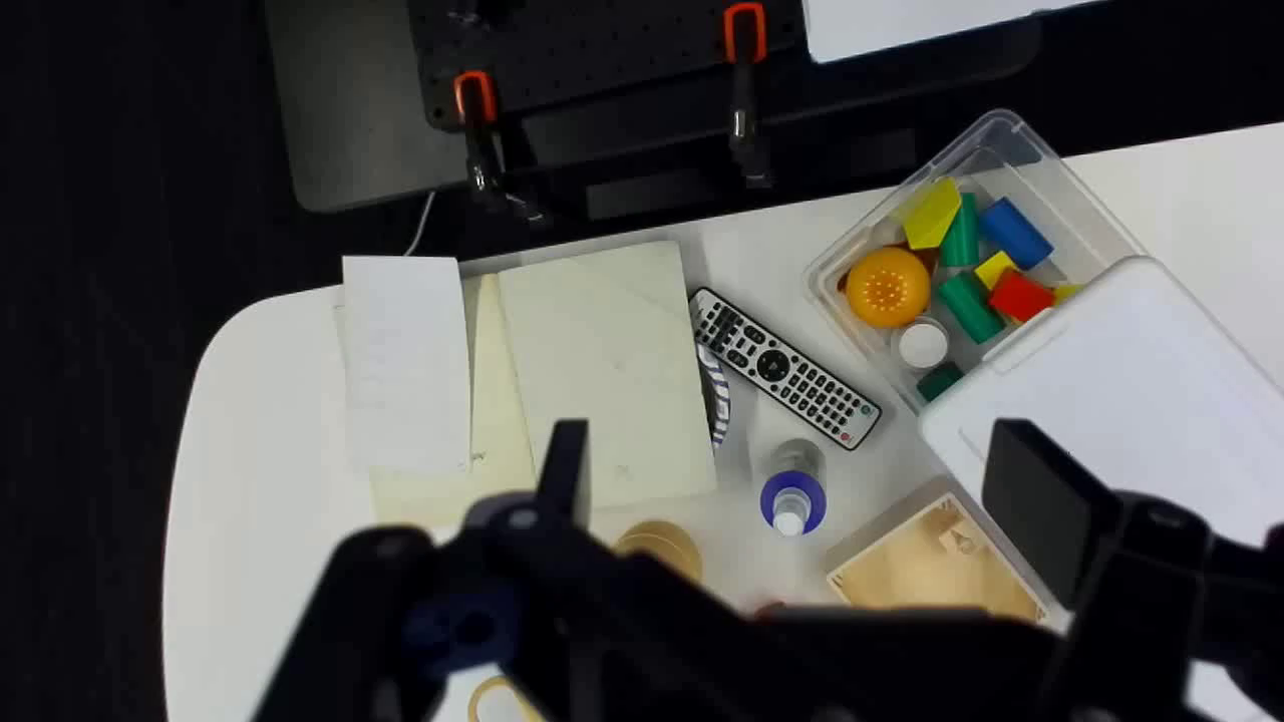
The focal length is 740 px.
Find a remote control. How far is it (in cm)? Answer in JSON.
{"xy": [755, 352], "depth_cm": 69.1}
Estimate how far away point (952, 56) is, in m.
0.52
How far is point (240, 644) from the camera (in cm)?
84.4
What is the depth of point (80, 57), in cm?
158.5
